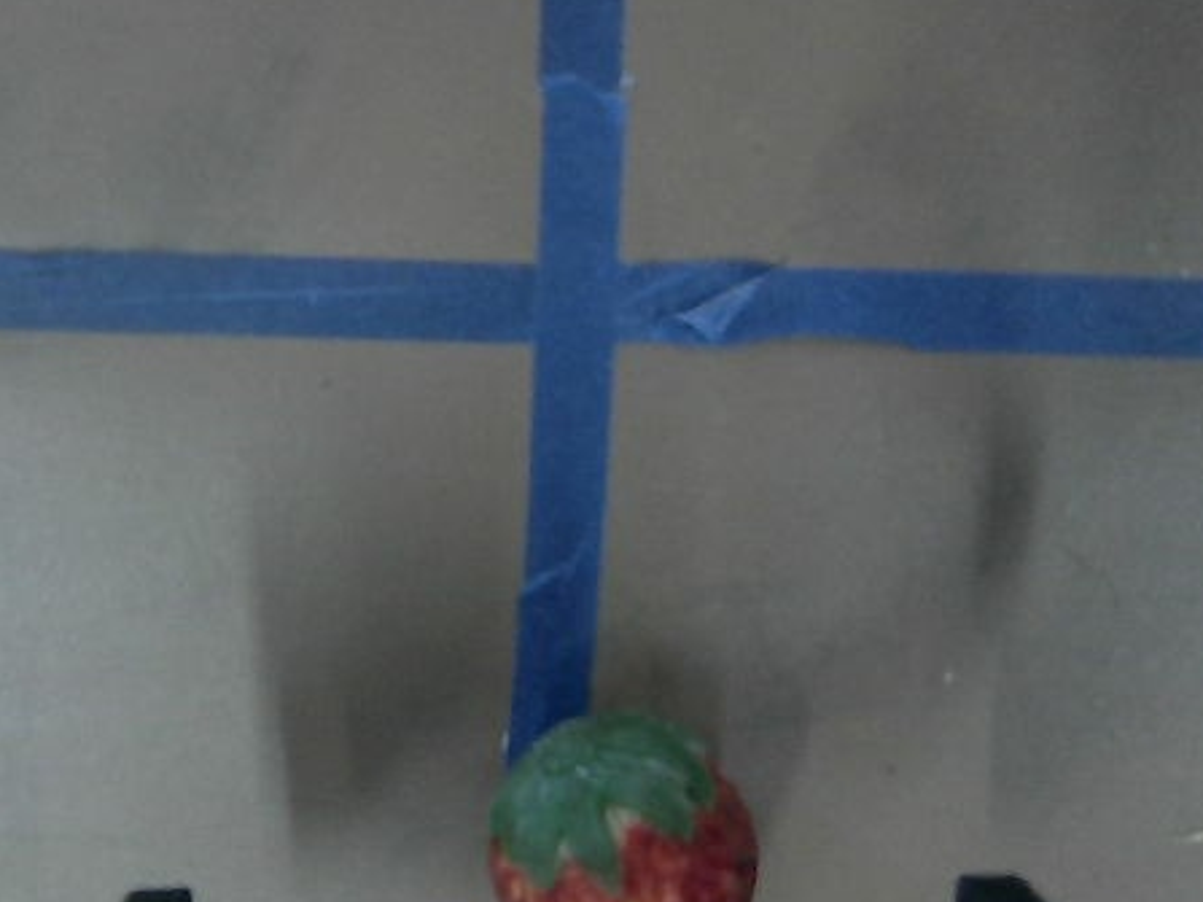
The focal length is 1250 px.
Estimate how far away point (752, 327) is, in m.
0.155
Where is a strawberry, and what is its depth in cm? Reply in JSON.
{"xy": [620, 827], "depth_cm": 13.9}
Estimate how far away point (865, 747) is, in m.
0.165
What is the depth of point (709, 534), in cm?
15.9
